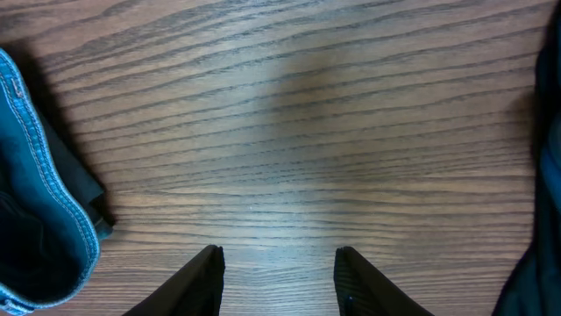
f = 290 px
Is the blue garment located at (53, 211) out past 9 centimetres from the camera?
Yes

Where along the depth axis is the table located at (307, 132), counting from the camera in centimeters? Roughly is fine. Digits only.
18

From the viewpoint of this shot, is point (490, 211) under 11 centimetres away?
No

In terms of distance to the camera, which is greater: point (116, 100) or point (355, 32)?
point (116, 100)

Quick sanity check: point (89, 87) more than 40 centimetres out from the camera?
No

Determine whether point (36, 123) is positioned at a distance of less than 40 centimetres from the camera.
Yes

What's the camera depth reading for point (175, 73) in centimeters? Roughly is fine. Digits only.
17

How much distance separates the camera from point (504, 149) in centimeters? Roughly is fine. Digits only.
17

